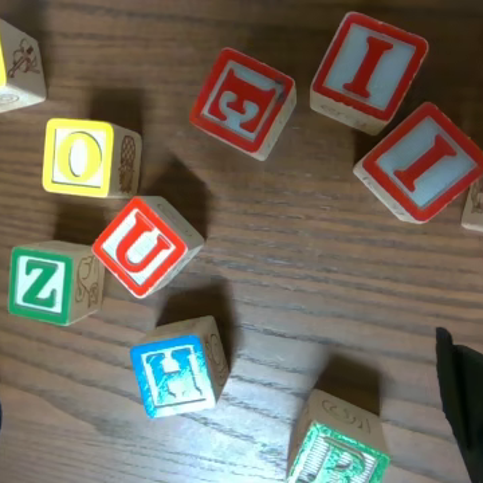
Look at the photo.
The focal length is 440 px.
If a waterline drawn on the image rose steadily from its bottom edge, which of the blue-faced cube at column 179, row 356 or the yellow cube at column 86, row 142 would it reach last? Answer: the yellow cube
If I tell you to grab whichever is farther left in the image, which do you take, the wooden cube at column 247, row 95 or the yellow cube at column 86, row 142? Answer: the yellow cube
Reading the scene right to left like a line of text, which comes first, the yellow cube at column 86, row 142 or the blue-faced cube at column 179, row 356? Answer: the blue-faced cube
